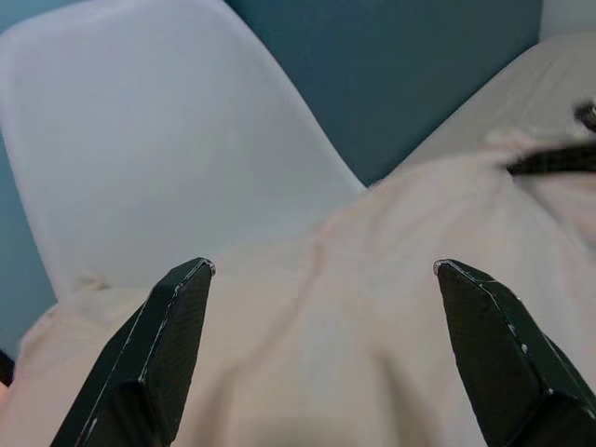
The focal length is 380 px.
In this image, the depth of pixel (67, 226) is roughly 0.385 meters.
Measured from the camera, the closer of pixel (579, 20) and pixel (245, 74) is pixel (245, 74).
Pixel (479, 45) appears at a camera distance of 0.822 meters.
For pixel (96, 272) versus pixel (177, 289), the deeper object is pixel (96, 272).
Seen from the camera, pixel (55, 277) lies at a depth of 0.382 meters.
